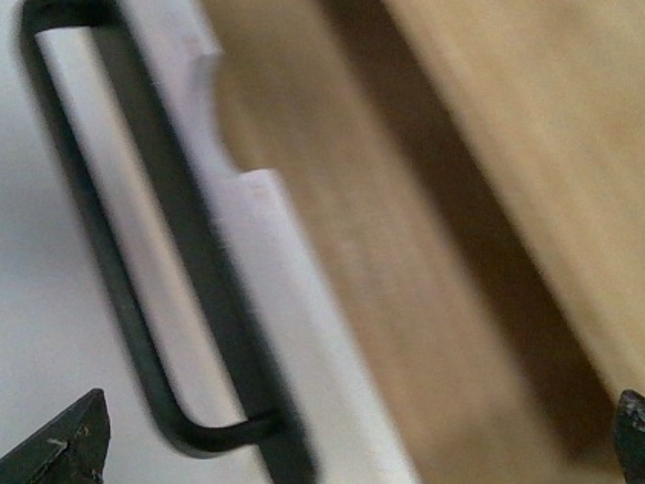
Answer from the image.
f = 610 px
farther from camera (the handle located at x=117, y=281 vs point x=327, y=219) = Point x=327, y=219
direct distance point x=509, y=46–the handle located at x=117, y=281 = 19.0 centimeters
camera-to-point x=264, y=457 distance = 18.4 centimeters
